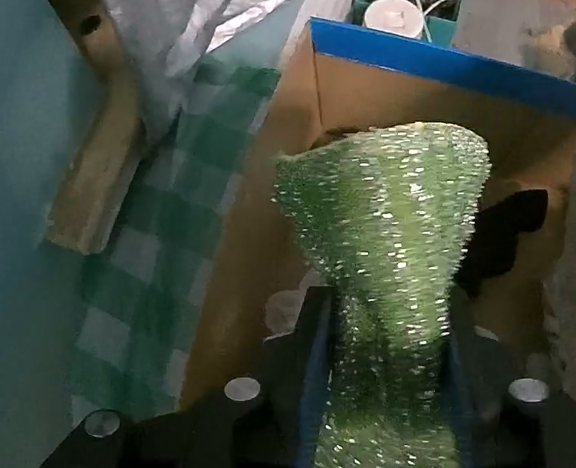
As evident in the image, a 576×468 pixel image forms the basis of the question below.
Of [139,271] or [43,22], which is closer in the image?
[43,22]

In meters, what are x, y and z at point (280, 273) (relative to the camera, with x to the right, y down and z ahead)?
(-0.005, 0.022, 0.266)

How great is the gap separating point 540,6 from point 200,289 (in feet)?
4.376

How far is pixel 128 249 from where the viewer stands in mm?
302

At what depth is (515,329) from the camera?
24.6 centimetres

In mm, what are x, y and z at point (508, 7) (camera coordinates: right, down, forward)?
(615, -649, 1126)

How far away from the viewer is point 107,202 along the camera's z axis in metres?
0.282

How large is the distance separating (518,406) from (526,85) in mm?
176

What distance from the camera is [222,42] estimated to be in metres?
0.357

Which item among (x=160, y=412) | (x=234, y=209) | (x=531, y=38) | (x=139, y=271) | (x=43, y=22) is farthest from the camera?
(x=531, y=38)

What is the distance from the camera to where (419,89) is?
0.737 feet

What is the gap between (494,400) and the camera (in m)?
0.076

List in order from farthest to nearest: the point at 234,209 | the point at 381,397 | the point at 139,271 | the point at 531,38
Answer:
the point at 531,38
the point at 139,271
the point at 234,209
the point at 381,397

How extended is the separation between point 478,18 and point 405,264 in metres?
1.288

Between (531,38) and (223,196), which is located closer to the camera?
(223,196)

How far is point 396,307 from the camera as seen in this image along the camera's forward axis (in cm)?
9.8

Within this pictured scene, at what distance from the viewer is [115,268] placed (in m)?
0.299

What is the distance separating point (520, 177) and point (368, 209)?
22.9 centimetres

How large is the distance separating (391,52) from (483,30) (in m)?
1.122

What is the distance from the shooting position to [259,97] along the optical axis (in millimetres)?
320

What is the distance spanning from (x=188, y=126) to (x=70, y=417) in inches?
8.50

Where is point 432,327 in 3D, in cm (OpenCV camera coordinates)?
(3.1, 2.1, 9.9)

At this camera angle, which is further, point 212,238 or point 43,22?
point 212,238
